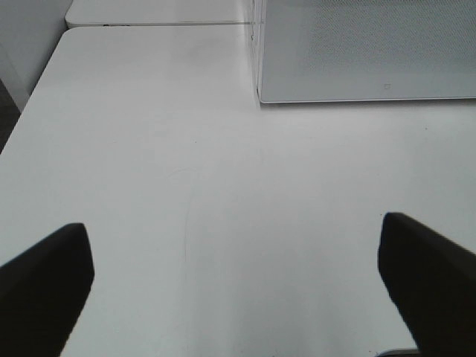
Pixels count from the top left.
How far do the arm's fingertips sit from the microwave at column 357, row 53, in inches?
17.0 inches
